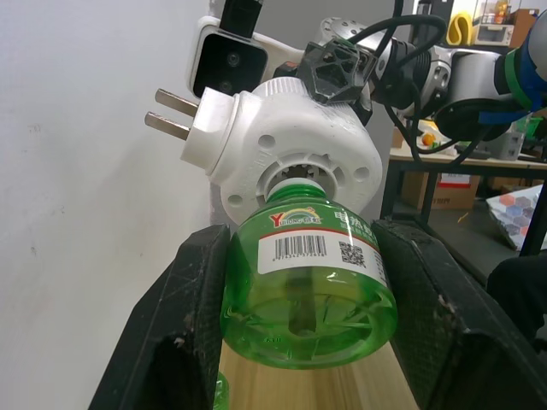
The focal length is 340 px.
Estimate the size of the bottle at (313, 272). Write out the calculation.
Actual size ≈ 4.8 cm
Edge pixels: (304, 368), (321, 188)
Size in pixels = √((321 − 304)² + (368 − 188)²) = 181 px
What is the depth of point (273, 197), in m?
0.095
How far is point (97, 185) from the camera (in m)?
0.284
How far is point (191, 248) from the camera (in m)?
0.076
